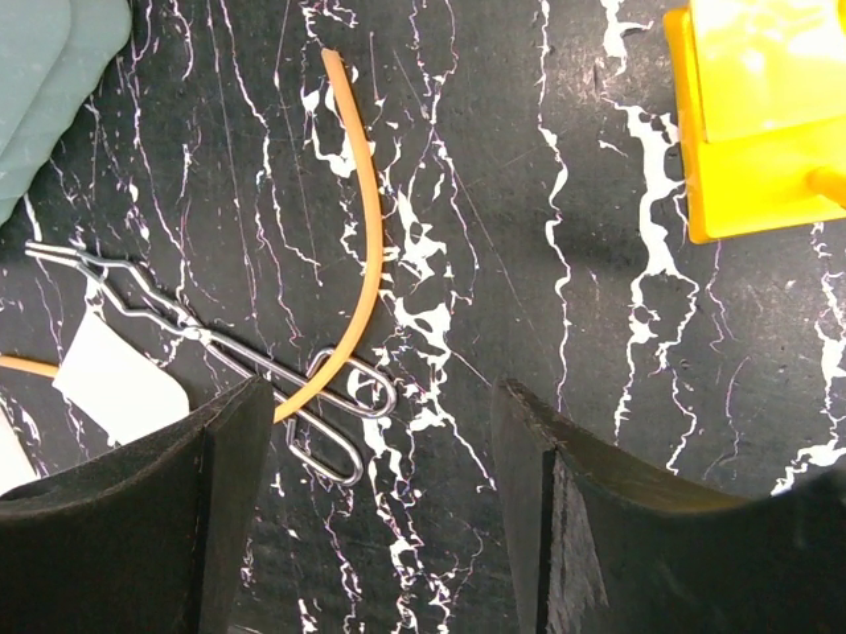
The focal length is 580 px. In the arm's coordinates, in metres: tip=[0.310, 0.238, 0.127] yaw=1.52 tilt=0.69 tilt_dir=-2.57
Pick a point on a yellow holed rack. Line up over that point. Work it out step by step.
Yellow holed rack: pixel (821, 82)
Going straight down, the gripper lands at: (499, 287)
Gap right in the picture ≈ 0.099 m
Gap up in the picture ≈ 0.078 m
Picture right, in the arm's axes = (cos(yaw), sin(yaw)) = (cos(1.52), sin(1.52)) = (0.051, 0.999)
Picture up, in the arm's axes = (-sin(yaw), cos(yaw)) = (-0.999, 0.051)
Move = gap right × picture right + gap up × picture up = 0.099 × (0.051, 0.999) + 0.078 × (-0.999, 0.051) = (-0.073, 0.103) m
Goal = tip + move = (0.310, 0.238) + (-0.073, 0.103) = (0.237, 0.341) m
Length of the move = √((-0.073)² + 0.103²) = 0.126 m
Lined up to begin with (within 0.02 m)? 0.126 ≥ 0.02, so no
